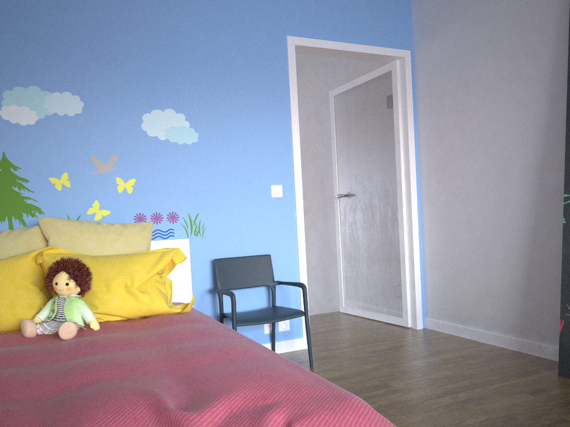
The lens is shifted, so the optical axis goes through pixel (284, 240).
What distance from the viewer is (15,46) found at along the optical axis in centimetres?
265

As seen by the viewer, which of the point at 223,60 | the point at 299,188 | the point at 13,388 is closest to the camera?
the point at 13,388

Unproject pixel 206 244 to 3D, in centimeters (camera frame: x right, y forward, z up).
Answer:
(-49, 310, -3)

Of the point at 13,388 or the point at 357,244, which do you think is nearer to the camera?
the point at 13,388

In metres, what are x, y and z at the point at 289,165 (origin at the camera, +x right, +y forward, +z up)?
(0.03, 3.33, 0.51)

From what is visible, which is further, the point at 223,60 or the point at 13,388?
the point at 223,60

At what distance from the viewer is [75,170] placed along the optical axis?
9.13 feet

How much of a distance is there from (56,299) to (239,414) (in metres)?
1.24

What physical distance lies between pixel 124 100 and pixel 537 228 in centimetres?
253

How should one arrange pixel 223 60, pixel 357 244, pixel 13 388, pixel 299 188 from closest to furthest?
pixel 13 388 < pixel 223 60 < pixel 299 188 < pixel 357 244

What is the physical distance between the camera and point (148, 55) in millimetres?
2945

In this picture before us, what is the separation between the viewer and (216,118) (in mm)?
3122

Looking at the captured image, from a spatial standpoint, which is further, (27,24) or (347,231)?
(347,231)

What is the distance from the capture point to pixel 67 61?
9.06ft

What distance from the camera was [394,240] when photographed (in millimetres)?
3935

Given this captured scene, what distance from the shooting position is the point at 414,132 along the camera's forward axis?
377 centimetres

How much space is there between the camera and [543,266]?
2.86m

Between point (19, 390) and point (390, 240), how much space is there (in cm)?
311

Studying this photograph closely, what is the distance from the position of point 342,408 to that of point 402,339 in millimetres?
2455

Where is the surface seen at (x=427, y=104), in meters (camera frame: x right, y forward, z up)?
(1.06, 3.66, 1.01)

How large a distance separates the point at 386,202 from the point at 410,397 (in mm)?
1945

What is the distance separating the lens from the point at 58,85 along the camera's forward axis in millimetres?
2743

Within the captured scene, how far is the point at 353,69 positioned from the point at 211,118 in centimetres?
196
